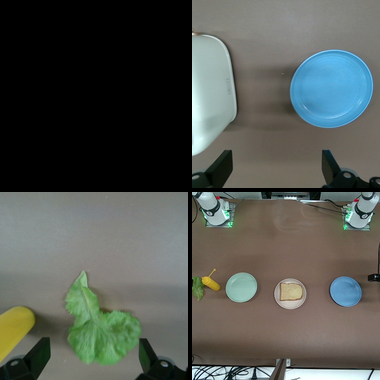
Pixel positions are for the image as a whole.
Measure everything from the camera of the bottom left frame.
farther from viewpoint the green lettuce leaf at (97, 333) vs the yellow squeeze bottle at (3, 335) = The green lettuce leaf.
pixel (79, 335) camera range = 10.0 inches.
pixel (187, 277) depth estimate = 9.7 inches.
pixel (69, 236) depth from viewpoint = 9.6 inches.
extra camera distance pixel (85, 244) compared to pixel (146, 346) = 4.6 inches.
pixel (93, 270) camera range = 9.9 inches.
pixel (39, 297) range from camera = 10.4 inches.
